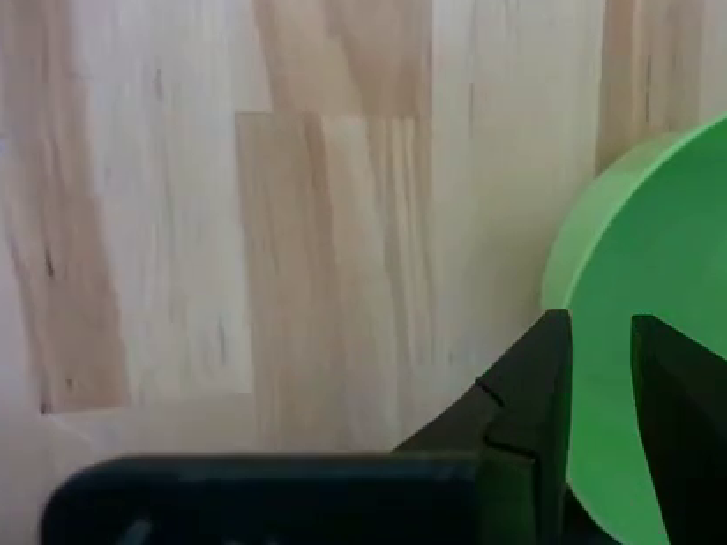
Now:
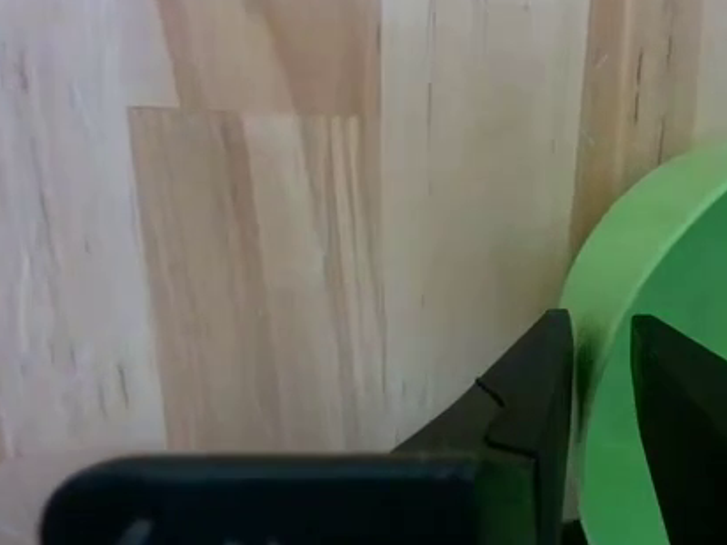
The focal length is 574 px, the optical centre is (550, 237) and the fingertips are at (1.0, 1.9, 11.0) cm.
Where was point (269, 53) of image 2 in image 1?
[343, 66]
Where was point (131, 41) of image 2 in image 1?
[238, 59]
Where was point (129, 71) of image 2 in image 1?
[236, 82]
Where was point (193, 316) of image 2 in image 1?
[278, 288]
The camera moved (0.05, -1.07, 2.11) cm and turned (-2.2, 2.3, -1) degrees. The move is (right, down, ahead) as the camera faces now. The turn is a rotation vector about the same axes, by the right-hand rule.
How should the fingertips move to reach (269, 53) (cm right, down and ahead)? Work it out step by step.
In image 1: (343, 66)
Lens distortion: small
With the camera's turn undone = (343, 66) rotated by (2.2, -2.3, 1) degrees = (317, 35)
Disparity in x = 317 - 269 = 48 px
Pixels from centre = 317 - 550 = -233 px
Depth = (focal length * move right - pixels from centre * move ahead) / disparity = (574 * 0.05 - (-233) * 2.11) / 48 = (28.7 - (-491.63)) / 48 = 520.33 / 48 = 10.8 cm
Right of the camera = (x - centre x) * depth / focal length = (269 - 550) * 10.8 / 574 = -5.3 cm
Down from the camera = (y - centre y) * depth / focal length = (53 - 237) * 10.8 / 574 = -3.5 cm
From the fingertips = (right, down, depth) - fingertips = (-5.3, -3.5, 10.8) - (1.0, 1.9, 11.0) = (-6.3, -5.4, -0.2) cm
Between the fingers? no
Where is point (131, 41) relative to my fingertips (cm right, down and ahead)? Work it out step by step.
In image 1: (238, 59)
Lens distortion: small
With the camera's turn undone = (238, 59) rotated by (2.2, -2.3, 1) degrees = (207, 24)
Disparity in x = 207 - 131 = 76 px
Pixels from centre = 207 - 550 = -343 px
Depth = (focal length * move right - pixels from centre * move ahead) / disparity = (574 * 0.05 - (-343) * 2.11) / 76 = (28.7 - (-723.73)) / 76 = 752.43 / 76 = 9.9 cm
Right of the camera = (x - centre x) * depth / focal length = (131 - 550) * 9.9 / 574 = -7.2 cm
Down from the camera = (y - centre y) * depth / focal length = (41 - 237) * 9.9 / 574 = -3.4 cm
From the fingertips = (right, down, depth) - fingertips = (-7.2, -3.4, 9.9) - (1.0, 1.9, 11.0) = (-8.2, -5.3, -1.1) cm
Between the fingers? no
